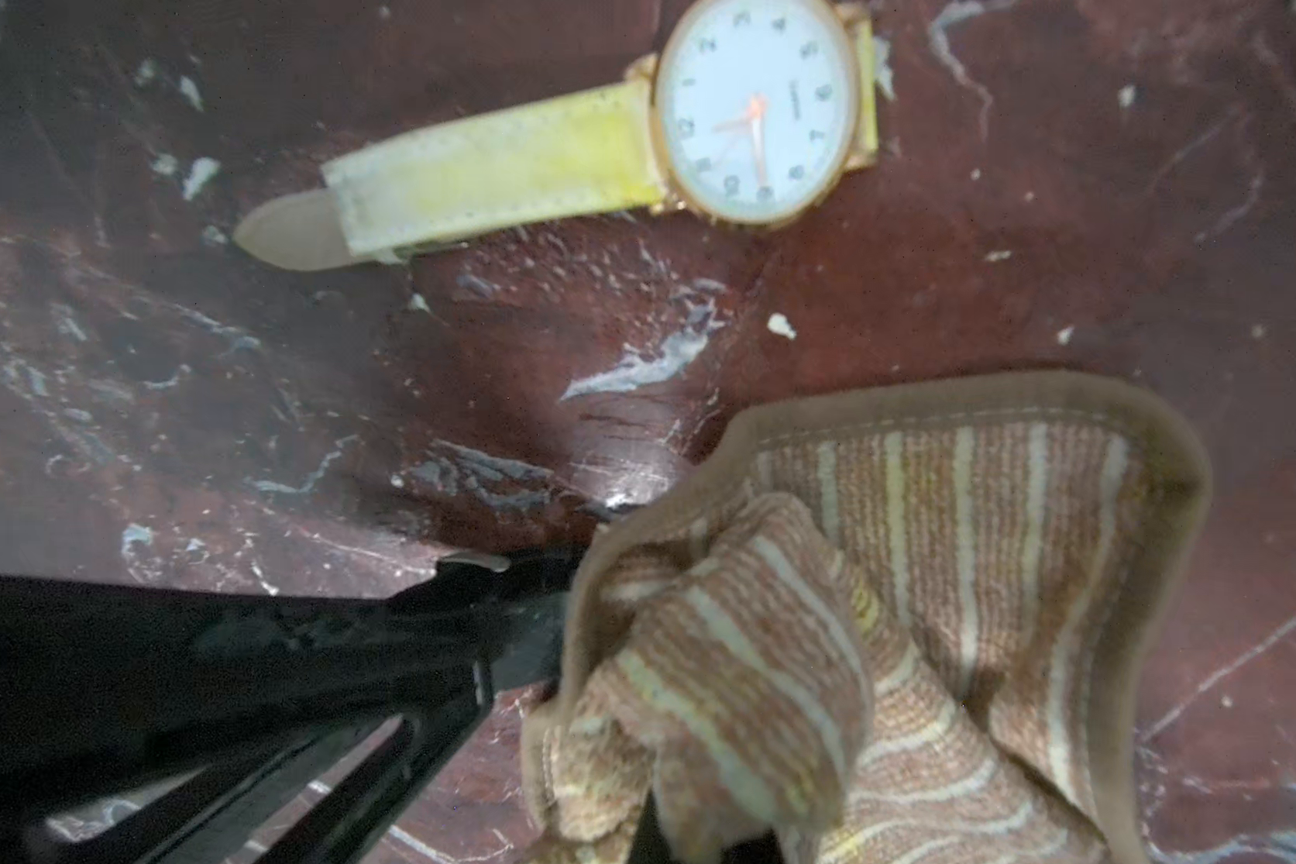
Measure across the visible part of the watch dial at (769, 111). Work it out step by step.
Physical size ≈ 2.9 cm
Edges: (658, 111), (854, 111)
Apparent size = 854 − 658 = 196 px
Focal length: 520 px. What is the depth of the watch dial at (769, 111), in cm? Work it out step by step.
Distance = focal length × physical size / apparent size = 520 × 2.9 / 196 = 7.7 cm
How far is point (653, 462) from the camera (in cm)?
11.3
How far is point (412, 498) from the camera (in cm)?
12.8
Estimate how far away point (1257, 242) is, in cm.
8.2
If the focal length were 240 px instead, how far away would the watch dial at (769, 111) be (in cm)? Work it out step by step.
Distance = focal length × physical size / apparent size = 240 × 2.9 / 196 = 3.6 cm
